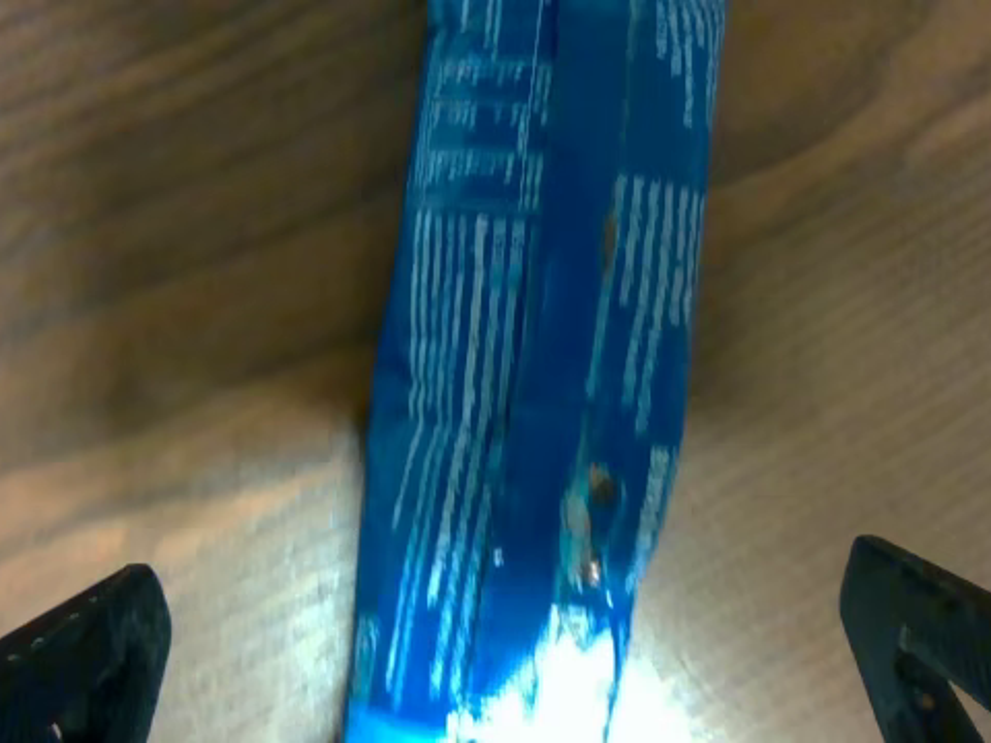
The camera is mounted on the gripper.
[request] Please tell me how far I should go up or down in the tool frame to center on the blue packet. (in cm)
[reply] 1.9 cm up
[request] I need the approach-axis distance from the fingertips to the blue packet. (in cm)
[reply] 2.6 cm
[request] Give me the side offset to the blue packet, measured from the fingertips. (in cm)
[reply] 0.7 cm to the right
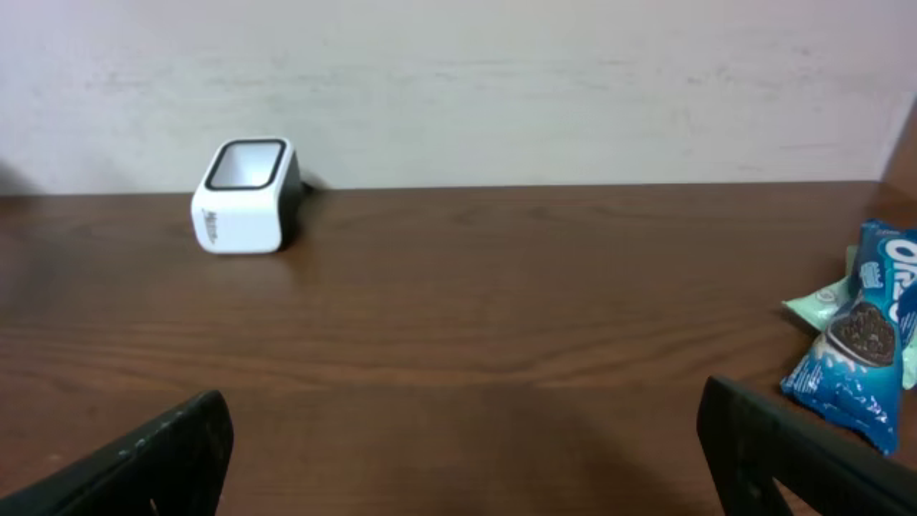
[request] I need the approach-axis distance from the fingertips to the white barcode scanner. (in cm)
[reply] 36.2 cm
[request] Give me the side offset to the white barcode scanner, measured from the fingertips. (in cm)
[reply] 20.5 cm to the left
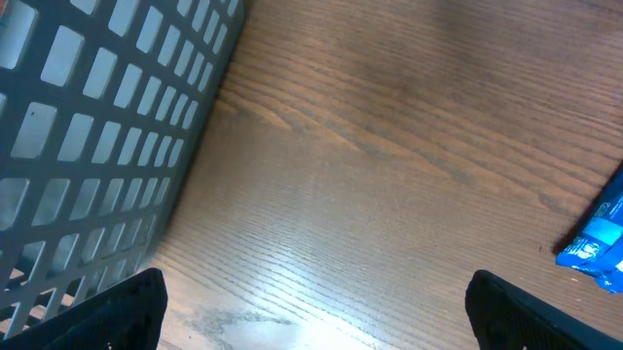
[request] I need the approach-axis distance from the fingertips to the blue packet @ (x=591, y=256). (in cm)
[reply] 14.0 cm
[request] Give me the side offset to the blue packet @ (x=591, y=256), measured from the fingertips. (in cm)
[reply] 23.8 cm to the right
